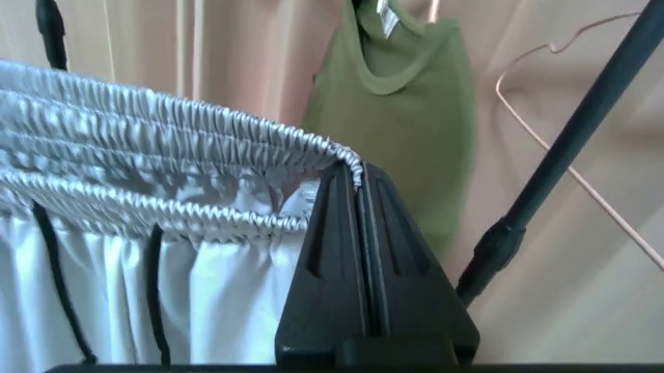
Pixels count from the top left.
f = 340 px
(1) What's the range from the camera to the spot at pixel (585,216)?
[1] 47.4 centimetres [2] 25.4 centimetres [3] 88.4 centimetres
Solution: [1]
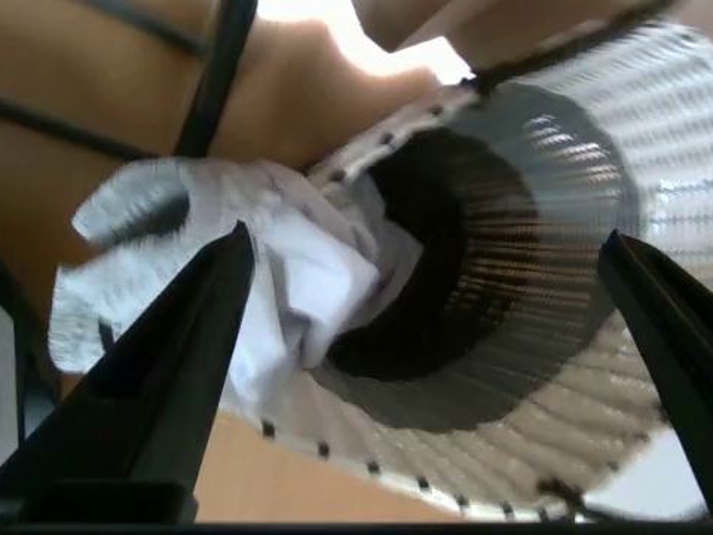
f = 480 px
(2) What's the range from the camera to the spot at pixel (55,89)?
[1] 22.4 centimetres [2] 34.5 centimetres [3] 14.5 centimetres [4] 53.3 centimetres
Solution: [4]
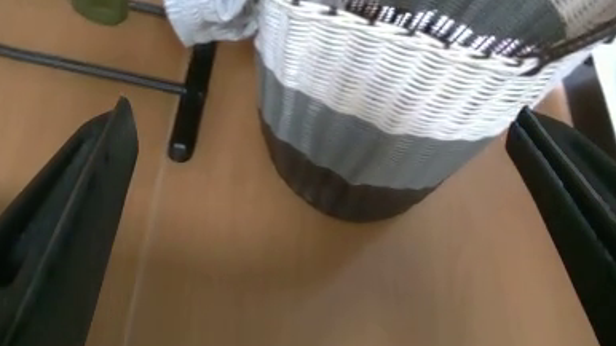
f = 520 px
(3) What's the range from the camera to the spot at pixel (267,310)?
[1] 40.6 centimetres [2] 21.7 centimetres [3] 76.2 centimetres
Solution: [3]
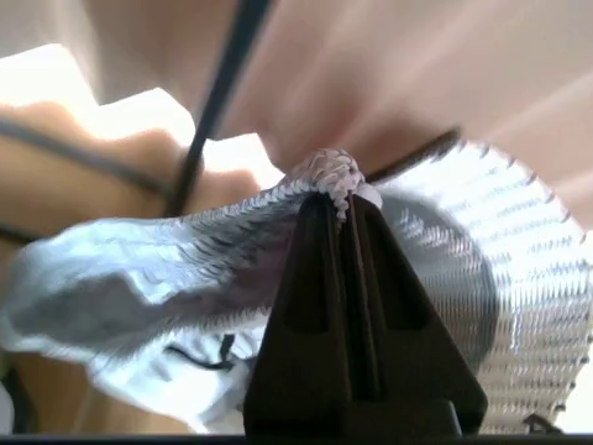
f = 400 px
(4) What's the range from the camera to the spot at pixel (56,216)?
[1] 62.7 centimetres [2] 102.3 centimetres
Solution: [1]
